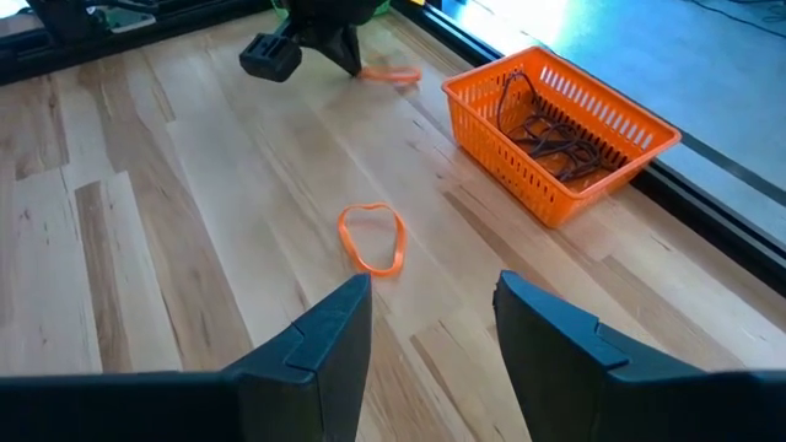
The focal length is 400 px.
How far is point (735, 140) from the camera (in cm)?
159.8
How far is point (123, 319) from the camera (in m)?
0.271
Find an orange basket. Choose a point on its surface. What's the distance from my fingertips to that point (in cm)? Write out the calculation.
Where the fingertips would meet: at (439, 288), depth ≈ 10.9 cm
Orange basket: at (631, 135), depth ≈ 31.6 cm
Ahead = object depth - fingertip depth = 31.6 - 10.9 = 20.7 cm
Right of the fingertips ≈ 17.4 cm
Down from the fingertips ≈ -8.6 cm
Distance = √(ahead² + right² + down²) = √(20.7² + 17.4² + (-8.6)²) = 28.4 cm
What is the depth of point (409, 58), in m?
0.457
